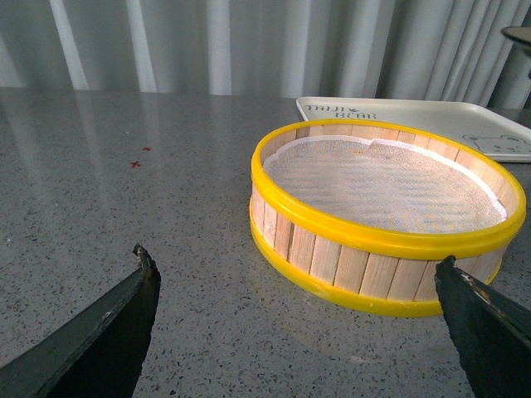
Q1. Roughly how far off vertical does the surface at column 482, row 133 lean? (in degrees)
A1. 89°

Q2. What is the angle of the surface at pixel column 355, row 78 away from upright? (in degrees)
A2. 1°

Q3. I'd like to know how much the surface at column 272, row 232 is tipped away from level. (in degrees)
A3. 89°

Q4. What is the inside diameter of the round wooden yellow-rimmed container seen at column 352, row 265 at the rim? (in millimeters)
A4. 212 mm

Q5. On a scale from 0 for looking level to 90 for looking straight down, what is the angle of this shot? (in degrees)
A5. 31°

